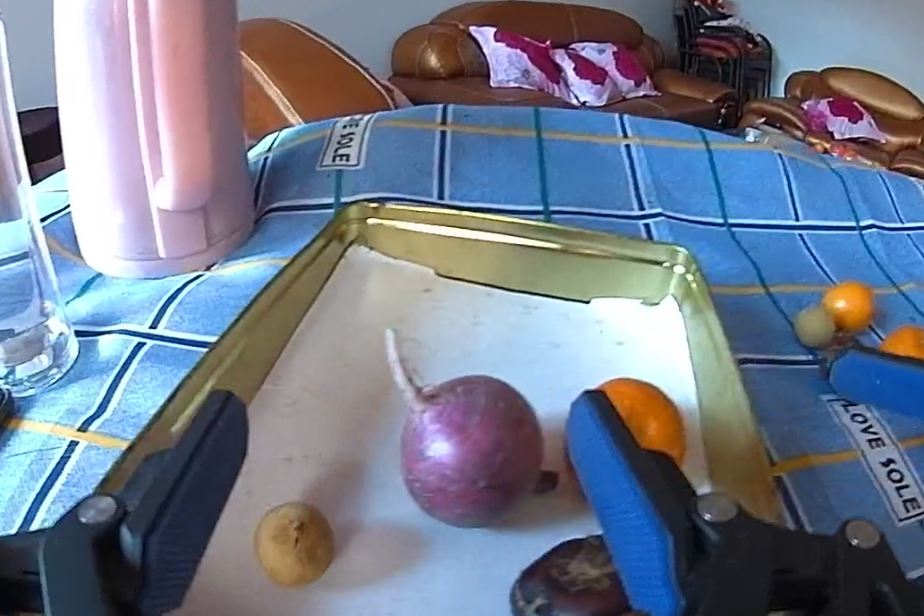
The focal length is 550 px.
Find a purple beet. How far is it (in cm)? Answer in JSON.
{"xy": [473, 462], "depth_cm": 15.4}
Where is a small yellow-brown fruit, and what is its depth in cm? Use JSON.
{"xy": [294, 543], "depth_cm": 15.4}
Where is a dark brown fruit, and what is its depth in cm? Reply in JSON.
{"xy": [574, 596], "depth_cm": 12.6}
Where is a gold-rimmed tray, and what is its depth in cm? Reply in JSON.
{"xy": [512, 241], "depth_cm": 29.7}
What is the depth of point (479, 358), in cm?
26.0
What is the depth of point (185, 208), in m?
0.284
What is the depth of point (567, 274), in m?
0.295
